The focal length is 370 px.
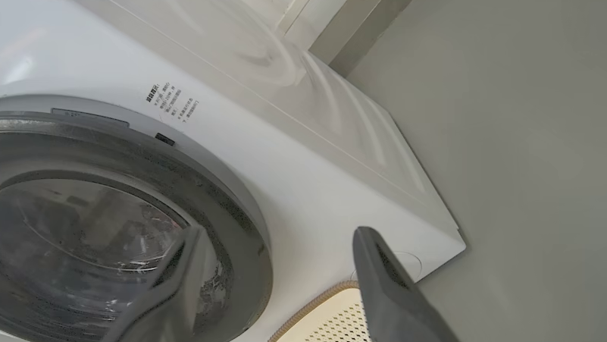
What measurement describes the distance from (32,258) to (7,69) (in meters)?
0.345

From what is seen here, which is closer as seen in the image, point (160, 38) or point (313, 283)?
point (160, 38)

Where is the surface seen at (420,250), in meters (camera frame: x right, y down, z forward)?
(0.174, 0.120, 0.565)

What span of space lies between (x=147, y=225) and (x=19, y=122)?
299 mm

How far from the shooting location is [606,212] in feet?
1.578

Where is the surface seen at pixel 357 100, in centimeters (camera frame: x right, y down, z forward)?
(10.9, -14.6, 81.2)

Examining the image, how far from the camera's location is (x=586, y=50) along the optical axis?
0.622 metres

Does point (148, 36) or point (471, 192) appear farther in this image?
point (471, 192)

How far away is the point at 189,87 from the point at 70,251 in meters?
0.432

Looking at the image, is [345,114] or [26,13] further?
[345,114]

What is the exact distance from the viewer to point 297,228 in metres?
0.509

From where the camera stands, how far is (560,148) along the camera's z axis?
0.574 meters

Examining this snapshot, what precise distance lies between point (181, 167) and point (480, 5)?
82.5 cm

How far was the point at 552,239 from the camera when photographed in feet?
1.689

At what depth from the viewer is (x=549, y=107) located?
0.624m

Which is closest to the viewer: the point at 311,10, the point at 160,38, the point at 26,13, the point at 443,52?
the point at 26,13

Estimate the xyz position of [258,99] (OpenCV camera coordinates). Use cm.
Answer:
(-5.4, -8.3, 44.4)

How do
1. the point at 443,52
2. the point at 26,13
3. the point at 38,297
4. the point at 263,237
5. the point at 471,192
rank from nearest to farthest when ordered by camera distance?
the point at 26,13
the point at 263,237
the point at 38,297
the point at 471,192
the point at 443,52

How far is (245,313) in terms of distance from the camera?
1.767 feet

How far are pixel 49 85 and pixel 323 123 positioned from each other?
0.334 m

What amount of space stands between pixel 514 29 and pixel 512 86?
0.143 metres

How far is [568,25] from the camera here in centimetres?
67.6

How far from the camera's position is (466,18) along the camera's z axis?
0.921m
